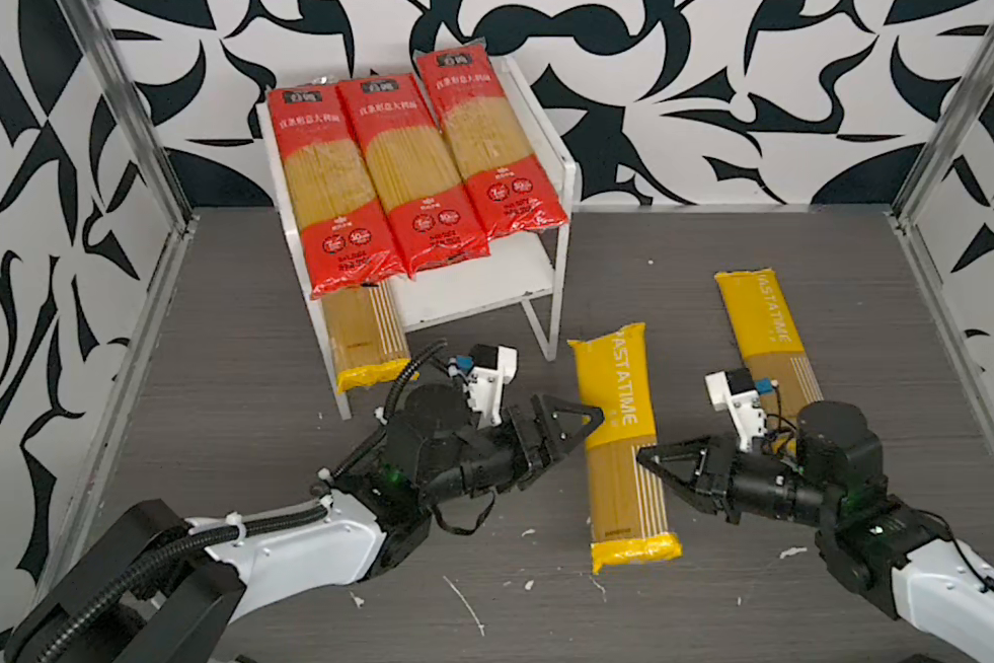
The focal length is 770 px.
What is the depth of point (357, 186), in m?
0.77
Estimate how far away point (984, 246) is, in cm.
110.8
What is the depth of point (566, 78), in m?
1.11
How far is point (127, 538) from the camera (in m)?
0.47
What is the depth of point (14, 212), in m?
0.88
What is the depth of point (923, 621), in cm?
58.7
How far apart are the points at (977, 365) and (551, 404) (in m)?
0.73
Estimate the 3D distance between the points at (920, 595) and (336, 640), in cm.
58.2
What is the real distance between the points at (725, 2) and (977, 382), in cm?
64.6
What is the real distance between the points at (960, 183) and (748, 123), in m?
0.33
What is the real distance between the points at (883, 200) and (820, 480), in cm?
78.6
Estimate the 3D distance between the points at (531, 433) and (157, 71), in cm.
77.2
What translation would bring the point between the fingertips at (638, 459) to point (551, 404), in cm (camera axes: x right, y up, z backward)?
-9.2, 6.3, 4.4
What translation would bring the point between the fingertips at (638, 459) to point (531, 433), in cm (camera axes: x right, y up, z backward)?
-11.2, 3.8, 5.9
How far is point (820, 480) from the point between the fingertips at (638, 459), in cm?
18.5
